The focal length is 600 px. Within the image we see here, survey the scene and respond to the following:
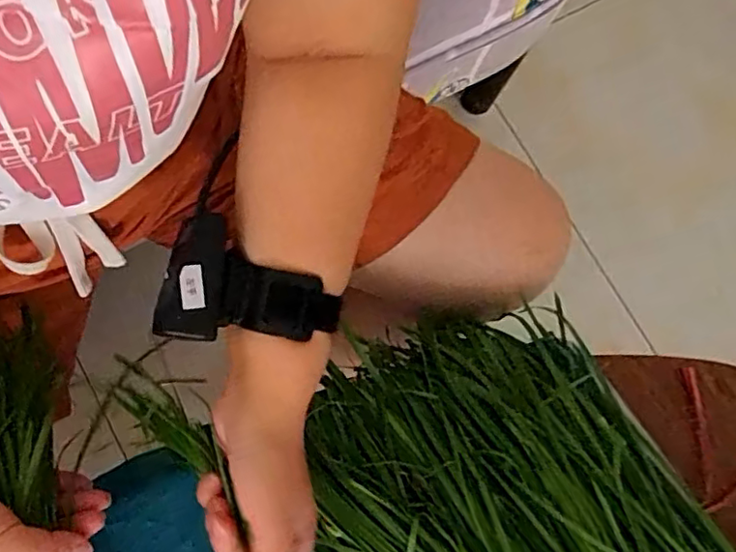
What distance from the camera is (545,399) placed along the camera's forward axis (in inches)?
18.60

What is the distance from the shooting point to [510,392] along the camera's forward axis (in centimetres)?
47.3

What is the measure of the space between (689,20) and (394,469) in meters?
1.48

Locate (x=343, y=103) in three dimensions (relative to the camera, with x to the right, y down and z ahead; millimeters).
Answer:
(-16, -83, 313)

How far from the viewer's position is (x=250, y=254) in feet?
1.07

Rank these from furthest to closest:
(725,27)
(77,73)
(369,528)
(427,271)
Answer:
(725,27)
(427,271)
(369,528)
(77,73)

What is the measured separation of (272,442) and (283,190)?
138mm

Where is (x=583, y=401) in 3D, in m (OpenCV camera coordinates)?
(0.154, 0.098, 0.482)

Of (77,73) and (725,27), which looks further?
(725,27)

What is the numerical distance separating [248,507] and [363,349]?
0.18 metres

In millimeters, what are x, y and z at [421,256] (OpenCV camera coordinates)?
(37, -12, 511)

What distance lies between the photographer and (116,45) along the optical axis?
0.651 ft

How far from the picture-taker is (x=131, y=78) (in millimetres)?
209

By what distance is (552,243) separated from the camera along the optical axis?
0.50m

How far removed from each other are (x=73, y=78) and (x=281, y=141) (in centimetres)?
12.6

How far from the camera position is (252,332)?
32.6cm

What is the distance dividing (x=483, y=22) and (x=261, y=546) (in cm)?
57.7

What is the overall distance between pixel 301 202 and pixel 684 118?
4.544ft

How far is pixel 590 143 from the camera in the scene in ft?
4.94

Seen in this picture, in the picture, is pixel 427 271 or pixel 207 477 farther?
pixel 427 271

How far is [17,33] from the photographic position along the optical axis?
184 mm

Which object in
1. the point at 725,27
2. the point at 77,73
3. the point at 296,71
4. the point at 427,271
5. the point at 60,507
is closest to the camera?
the point at 77,73
